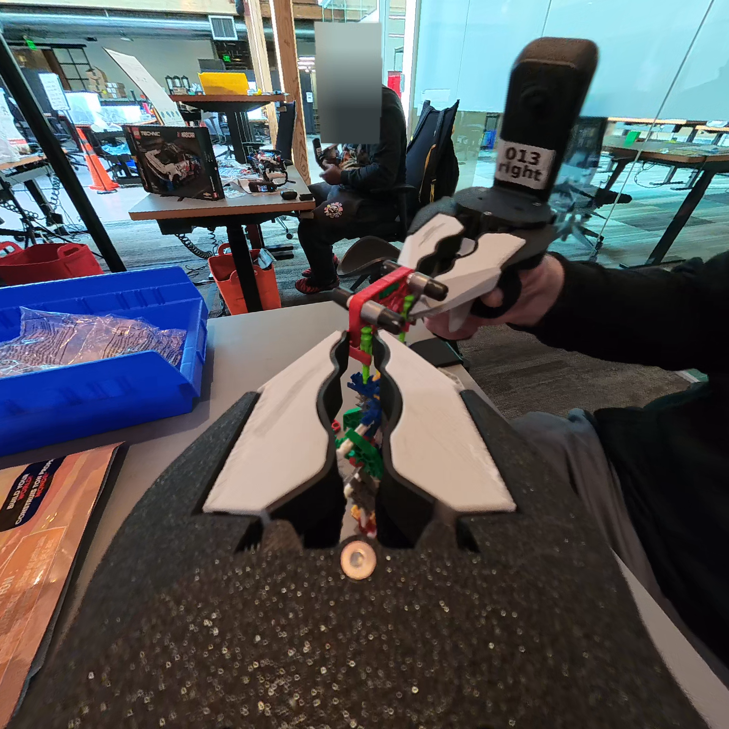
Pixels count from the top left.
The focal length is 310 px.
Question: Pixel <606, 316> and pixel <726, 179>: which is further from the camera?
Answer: Pixel <726, 179>.

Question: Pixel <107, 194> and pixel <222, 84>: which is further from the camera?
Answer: Pixel <107, 194>.

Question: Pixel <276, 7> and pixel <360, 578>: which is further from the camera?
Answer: Pixel <276, 7>.

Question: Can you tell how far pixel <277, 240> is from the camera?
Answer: 2.89 metres.

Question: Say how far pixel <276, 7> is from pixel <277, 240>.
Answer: 1.93 metres.

